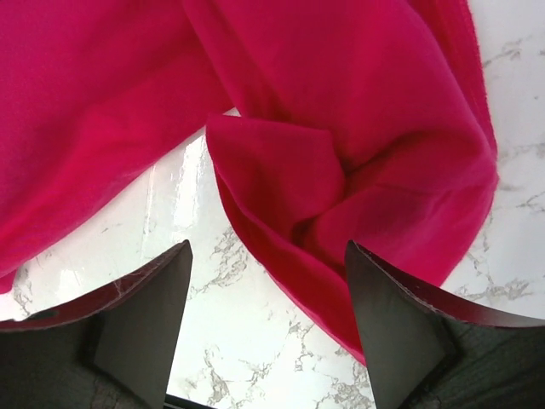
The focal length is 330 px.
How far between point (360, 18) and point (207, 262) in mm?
161

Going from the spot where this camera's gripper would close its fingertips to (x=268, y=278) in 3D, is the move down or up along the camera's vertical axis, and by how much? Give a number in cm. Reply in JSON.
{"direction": "down", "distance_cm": 2.6}

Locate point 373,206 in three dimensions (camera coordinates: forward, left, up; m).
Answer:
(0.150, -0.046, -0.001)

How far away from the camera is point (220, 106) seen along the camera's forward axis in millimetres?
172

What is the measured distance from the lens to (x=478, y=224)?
17.0 cm

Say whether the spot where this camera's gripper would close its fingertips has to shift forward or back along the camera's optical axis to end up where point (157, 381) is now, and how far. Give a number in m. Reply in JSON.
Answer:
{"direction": "back", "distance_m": 0.043}

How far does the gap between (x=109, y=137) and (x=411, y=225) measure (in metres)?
0.157

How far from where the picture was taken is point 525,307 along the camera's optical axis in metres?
0.199

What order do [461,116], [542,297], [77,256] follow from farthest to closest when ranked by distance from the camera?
[77,256], [542,297], [461,116]

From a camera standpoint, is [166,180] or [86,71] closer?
[86,71]

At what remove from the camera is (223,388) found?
0.249 metres

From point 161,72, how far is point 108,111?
0.033 meters

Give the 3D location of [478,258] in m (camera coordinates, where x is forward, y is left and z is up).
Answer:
(0.194, -0.122, -0.031)

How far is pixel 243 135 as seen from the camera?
0.138m

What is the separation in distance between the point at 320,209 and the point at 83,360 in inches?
4.64

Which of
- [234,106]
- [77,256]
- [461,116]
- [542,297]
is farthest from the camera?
[77,256]

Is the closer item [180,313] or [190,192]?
[180,313]

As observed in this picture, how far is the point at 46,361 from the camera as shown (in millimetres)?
54

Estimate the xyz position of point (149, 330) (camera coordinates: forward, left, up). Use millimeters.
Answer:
(99, 36, -37)

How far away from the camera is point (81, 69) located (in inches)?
5.58

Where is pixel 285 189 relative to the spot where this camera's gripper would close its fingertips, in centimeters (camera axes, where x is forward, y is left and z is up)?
(0.7, -0.9, 2.8)

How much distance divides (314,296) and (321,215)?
0.045 meters

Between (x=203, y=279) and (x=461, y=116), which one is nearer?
(x=461, y=116)

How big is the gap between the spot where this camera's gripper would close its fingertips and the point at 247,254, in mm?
66

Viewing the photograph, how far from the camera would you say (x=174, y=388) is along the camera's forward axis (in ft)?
0.837

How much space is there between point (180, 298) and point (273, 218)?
55 mm

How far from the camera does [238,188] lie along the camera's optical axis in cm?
14.5
